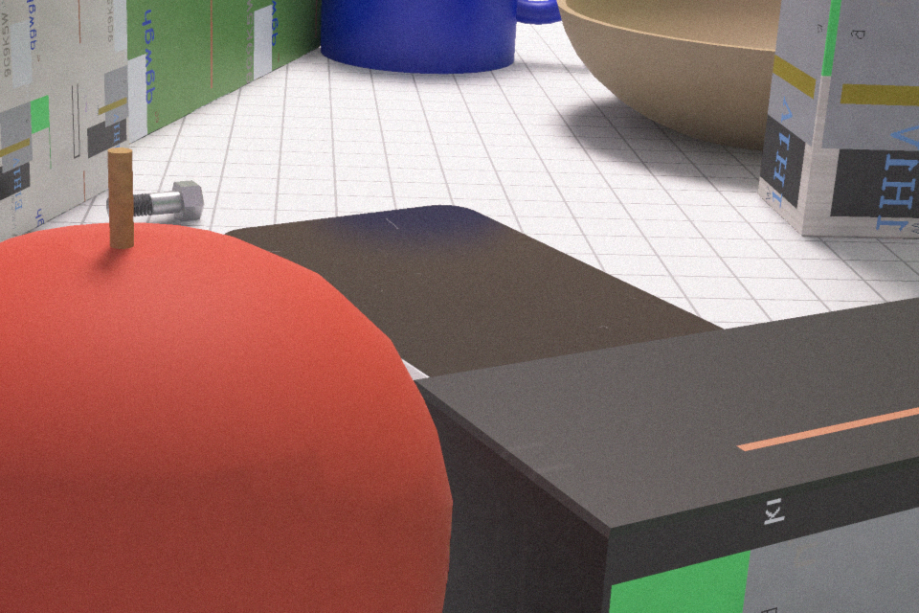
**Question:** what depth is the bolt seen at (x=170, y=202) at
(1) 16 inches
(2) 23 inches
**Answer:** (1)

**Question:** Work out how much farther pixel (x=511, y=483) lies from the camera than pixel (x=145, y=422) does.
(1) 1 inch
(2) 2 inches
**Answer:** (2)

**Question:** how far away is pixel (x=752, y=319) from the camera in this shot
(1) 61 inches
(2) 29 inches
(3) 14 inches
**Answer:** (3)

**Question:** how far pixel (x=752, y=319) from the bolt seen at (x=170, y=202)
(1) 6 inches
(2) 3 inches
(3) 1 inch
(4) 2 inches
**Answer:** (1)

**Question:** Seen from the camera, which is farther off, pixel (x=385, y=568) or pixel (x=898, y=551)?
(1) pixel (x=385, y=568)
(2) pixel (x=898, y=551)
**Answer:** (2)

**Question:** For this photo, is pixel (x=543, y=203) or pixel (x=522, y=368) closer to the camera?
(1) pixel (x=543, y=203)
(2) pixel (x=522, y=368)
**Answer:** (2)

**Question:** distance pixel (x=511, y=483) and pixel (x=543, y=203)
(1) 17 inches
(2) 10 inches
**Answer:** (2)

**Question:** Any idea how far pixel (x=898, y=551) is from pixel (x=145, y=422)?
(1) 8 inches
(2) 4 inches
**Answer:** (2)

